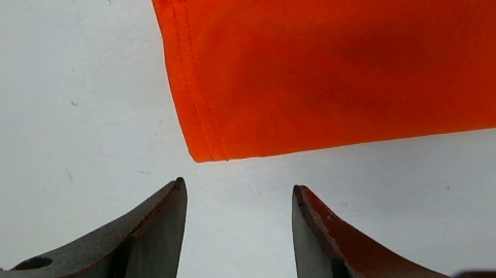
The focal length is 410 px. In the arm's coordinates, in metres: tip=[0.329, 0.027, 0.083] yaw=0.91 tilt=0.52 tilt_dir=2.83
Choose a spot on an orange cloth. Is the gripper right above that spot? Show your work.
Orange cloth: at (345, 19)
Going straight down, the gripper lands at: (267, 133)
Error right in the picture ≈ 0.035 m
Error up in the picture ≈ 0.056 m
Picture right, in the arm's axes = (cos(yaw), sin(yaw)) = (cos(0.91), sin(0.91)) = (0.614, 0.790)
Picture up, in the arm's axes = (-sin(yaw), cos(yaw)) = (-0.790, 0.614)
Move = error right × picture right + error up × picture up = 0.035 × (0.614, 0.790) + 0.056 × (-0.790, 0.614) = (-0.023, 0.062) m
Goal = tip + move = (0.329, 0.027) + (-0.023, 0.062) = (0.306, 0.089) m
Length of the move = √((-0.023)² + 0.062²) = 0.066 m
Lined up (within 0.02 m)? 0.066 ≥ 0.02, so no
